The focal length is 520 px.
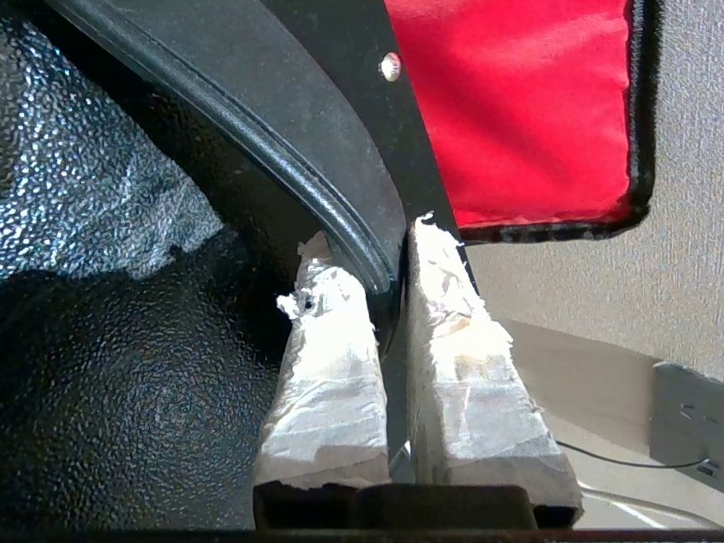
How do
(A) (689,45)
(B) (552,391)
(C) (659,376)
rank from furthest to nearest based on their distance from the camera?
(B) (552,391), (C) (659,376), (A) (689,45)

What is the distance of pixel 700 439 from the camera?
0.439 m

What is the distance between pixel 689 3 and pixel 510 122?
8.7 cm

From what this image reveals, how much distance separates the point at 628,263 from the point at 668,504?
40.1 cm

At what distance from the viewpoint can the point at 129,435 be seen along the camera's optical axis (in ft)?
0.402

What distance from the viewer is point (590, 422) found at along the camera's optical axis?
20.70 inches

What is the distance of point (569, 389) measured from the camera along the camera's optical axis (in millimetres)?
496

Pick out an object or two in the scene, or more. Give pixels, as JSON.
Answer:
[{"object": "case", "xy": [66, 298]}]

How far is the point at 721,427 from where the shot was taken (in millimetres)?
410

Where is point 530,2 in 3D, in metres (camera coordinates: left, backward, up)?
(-0.072, -0.225, 0.116)

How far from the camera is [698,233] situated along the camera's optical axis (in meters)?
0.286

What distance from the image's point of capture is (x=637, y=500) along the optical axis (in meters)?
0.611

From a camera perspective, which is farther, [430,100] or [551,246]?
[551,246]

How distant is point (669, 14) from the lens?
0.212 meters

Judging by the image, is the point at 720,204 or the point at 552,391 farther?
the point at 552,391

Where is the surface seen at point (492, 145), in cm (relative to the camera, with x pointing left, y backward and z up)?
(-6.9, -28.0, 6.7)

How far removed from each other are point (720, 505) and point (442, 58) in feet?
1.716
